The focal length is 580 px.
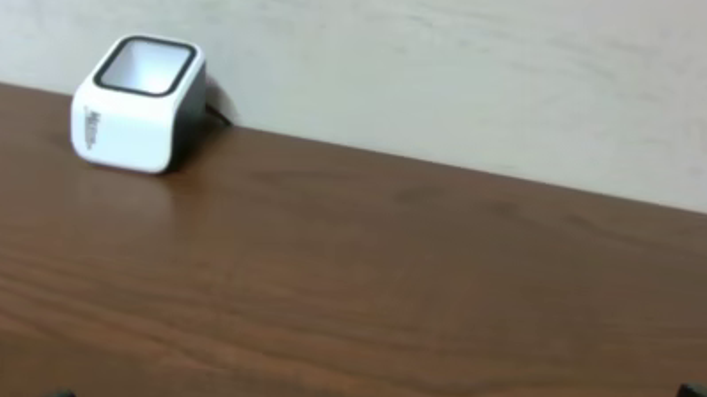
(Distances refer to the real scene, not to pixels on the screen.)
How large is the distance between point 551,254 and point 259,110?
0.33m

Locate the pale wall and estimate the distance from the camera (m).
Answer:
[520, 22], 0.547 m

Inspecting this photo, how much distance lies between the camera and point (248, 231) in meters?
0.45

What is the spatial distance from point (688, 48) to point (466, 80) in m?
0.21

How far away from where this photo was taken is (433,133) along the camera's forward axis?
1.985ft

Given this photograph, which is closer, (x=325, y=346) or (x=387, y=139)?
(x=325, y=346)

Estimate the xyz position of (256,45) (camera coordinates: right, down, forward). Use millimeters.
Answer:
(-97, -153, 589)

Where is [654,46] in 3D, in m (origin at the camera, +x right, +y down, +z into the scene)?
(0.285, -0.143, 0.541)

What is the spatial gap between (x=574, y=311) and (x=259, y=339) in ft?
0.76

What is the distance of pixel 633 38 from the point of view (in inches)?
21.28

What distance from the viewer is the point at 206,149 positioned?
0.56m

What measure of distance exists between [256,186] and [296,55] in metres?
0.15

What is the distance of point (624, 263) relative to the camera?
1.596 feet

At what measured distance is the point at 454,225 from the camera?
1.644ft

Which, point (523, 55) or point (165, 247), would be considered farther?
point (523, 55)

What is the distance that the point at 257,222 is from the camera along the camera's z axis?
18.22 inches

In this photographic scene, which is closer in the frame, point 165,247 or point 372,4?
point 165,247

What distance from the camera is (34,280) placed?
1.195ft
